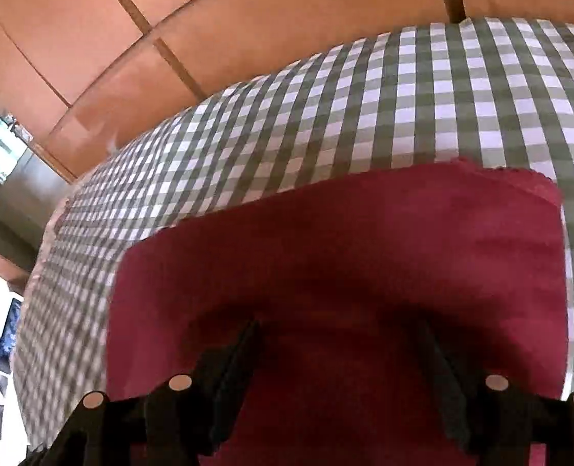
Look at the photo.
The z-distance from the camera to the garment near (x=345, y=250) is 12.7 centimeters.
The direct distance between pixel (x=105, y=100) and the garment near (x=345, y=250) works out to 68.7 centimeters.
Relative to the camera, pixel (x=378, y=126) sits at a depth of 20.2 centimeters.
From pixel (x=175, y=183) to pixel (x=511, y=130) it is 28.5 centimeters.
From where the picture was taken, pixel (x=105, y=100) is about 56.9 centimeters away.
Going straight from pixel (x=378, y=126) to pixel (x=535, y=132) covers 10.5 centimeters.
The range from the camera to pixel (x=535, y=132) is 13.6 centimeters.
